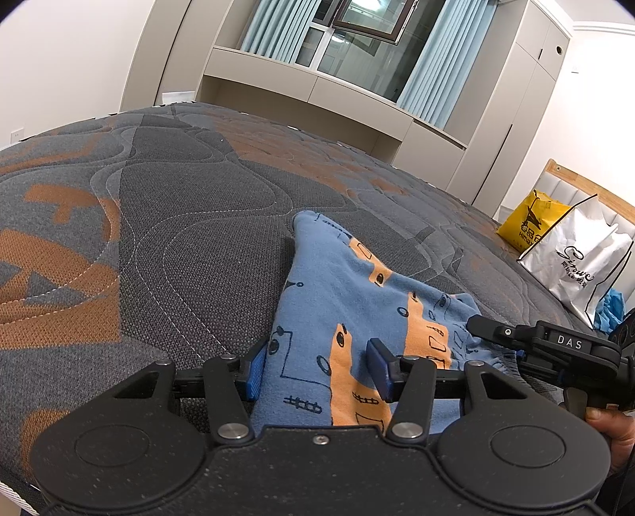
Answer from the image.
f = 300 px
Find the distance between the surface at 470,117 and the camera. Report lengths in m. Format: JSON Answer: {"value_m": 1.749}
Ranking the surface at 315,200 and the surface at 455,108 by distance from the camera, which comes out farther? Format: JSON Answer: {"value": "surface at 455,108"}
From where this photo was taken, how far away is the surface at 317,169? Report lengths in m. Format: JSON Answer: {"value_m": 0.647}
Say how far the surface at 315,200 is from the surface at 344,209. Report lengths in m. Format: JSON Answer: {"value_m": 0.052}
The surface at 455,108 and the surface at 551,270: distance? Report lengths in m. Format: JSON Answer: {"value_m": 1.881}
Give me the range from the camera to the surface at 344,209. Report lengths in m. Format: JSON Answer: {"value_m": 0.471}
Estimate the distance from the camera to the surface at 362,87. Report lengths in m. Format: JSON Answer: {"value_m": 2.144}
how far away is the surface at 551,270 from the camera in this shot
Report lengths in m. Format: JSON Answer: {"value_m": 0.680}
